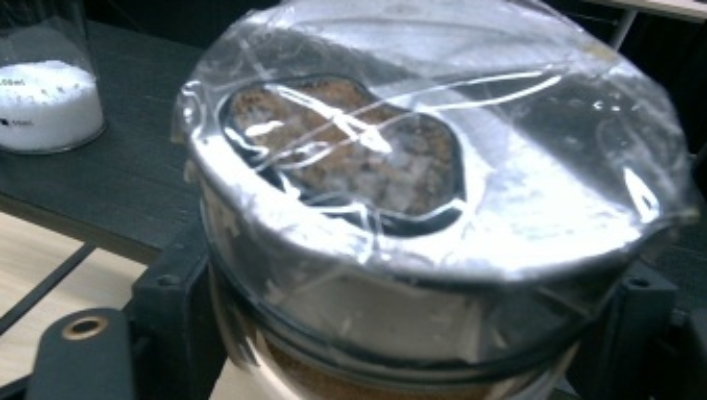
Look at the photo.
* **pixel (207, 1) depth:** 1522 mm
* **pixel (3, 36) camera range:** 199 mm
* **straight-line distance pixel (674, 82) to pixel (140, 17):** 2027 mm
* **depth at pixel (69, 328):** 65 mm
* **distance from camera to pixel (674, 82):** 1847 mm
